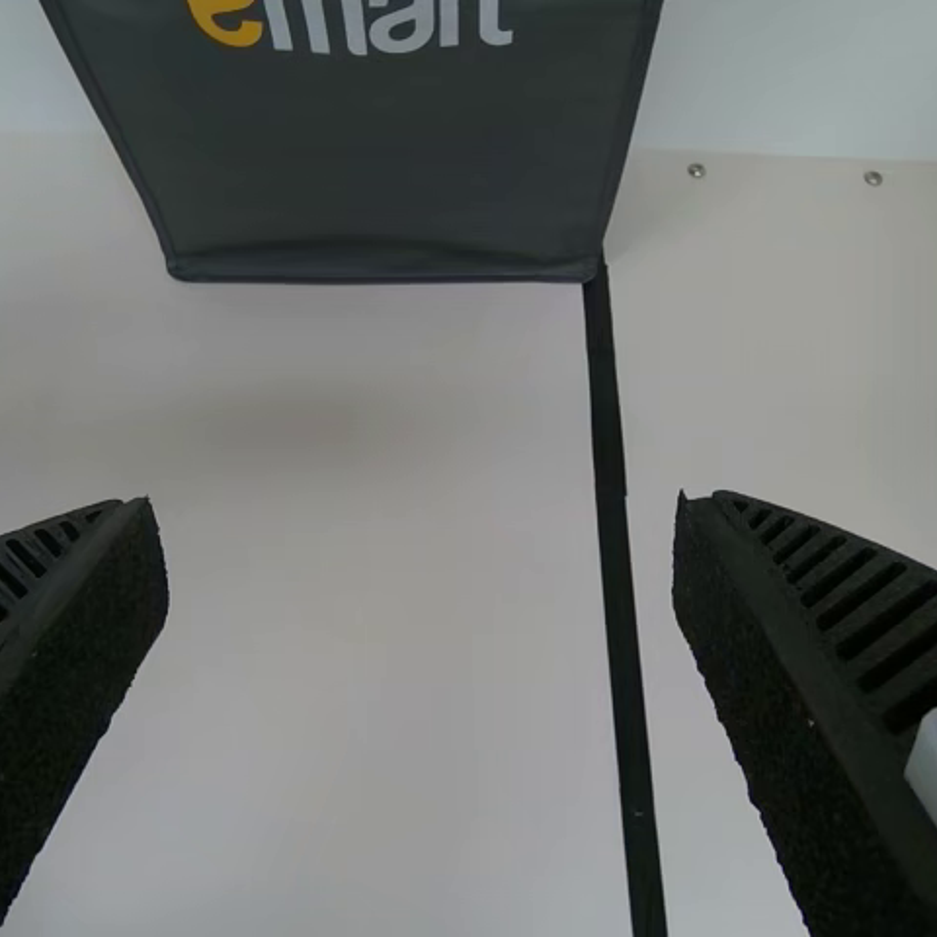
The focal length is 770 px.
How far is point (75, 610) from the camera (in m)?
0.089
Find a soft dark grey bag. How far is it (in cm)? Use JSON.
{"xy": [319, 141], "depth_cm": 41.4}
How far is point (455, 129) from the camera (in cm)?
41.0
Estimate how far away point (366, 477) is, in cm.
46.9
